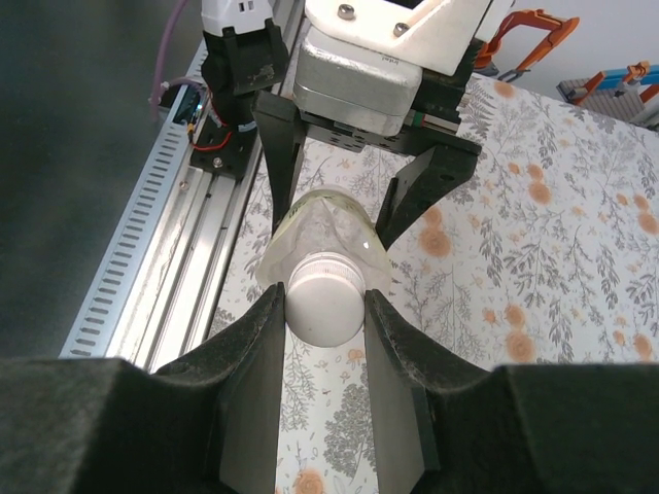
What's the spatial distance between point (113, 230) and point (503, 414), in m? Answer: ~0.499 m
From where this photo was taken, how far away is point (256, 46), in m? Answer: That's 0.434 m.
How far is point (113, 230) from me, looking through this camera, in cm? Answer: Maybe 46.1 cm.
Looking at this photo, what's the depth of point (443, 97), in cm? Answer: Its depth is about 14.1 cm.
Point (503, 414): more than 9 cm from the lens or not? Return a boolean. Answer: False
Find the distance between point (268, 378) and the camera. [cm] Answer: The depth is 10.1 cm.
